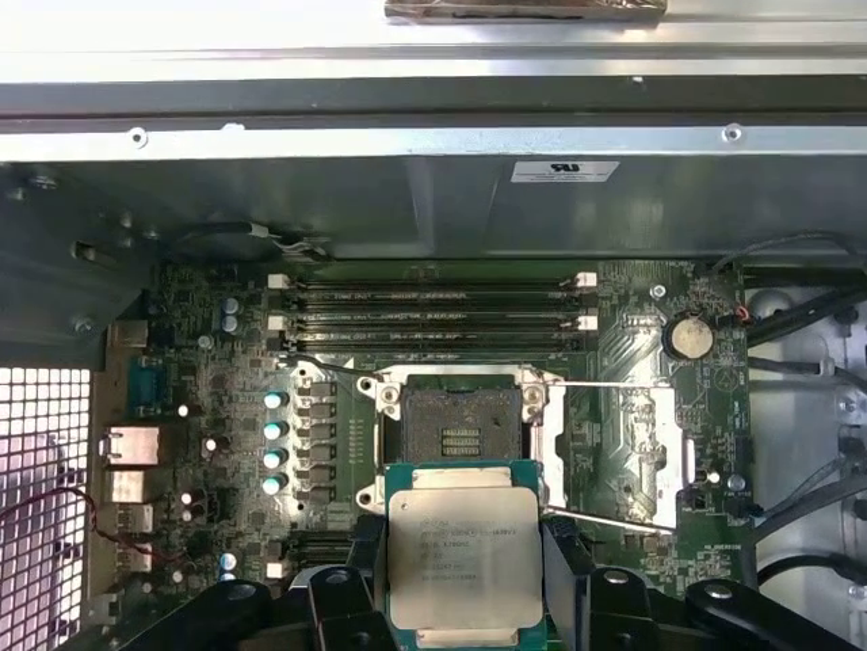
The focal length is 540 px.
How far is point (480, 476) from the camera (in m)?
0.16
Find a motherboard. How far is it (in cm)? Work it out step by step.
Pixel: (285, 380)
Edge pixels: (108, 434), (748, 424)
Size in pixels = sqrt((748 - 108)**2 + (434 - 424)**2) = 640 px
True size ~ 30.2 cm
Distance = focal length * true size / size in pixels = 540 * 30.2 / 640 = 25.5 cm
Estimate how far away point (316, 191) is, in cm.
18.4
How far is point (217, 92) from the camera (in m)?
0.12
